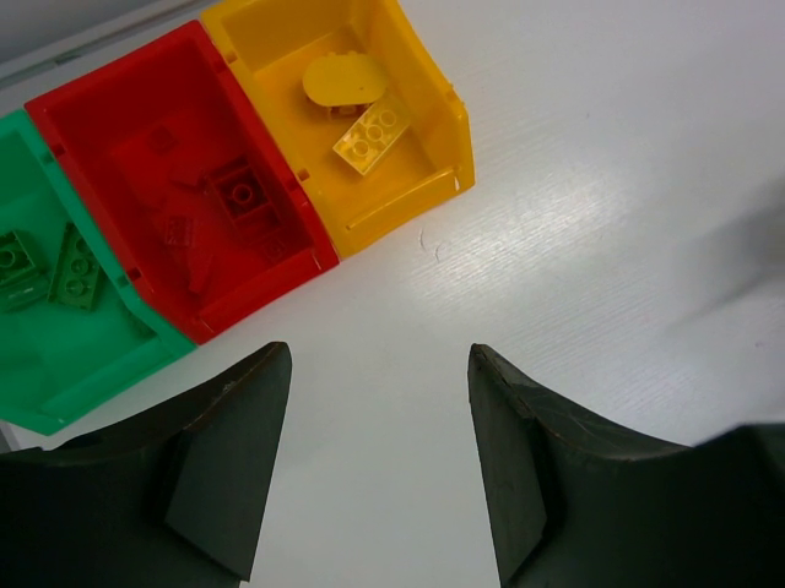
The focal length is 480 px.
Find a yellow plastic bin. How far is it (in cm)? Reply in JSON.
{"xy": [363, 192], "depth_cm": 38.4}
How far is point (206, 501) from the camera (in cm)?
8.8
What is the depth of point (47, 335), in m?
0.361
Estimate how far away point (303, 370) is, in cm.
38.2
